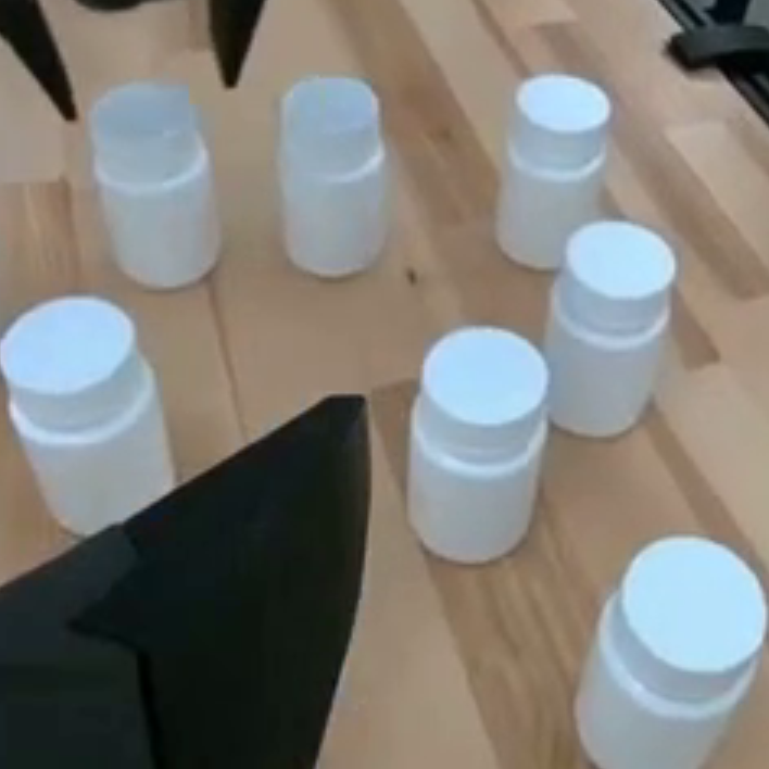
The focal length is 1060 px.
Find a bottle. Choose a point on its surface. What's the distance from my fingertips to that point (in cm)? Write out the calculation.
Where the fingertips would meet: at (633, 443), depth ≈ 11.0 cm
Bottle: at (682, 617), depth ≈ 24.9 cm
Ahead = object depth - fingertip depth = 24.9 - 11.0 = 13.9 cm
Right of the fingertips ≈ 2.5 cm
Down from the fingertips ≈ 6.6 cm
Distance = √(ahead² + right² + down²) = √(13.9² + 2.5² + 6.6²) = 15.6 cm
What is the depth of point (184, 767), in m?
0.063
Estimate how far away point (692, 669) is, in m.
0.241
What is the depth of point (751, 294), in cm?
43.2
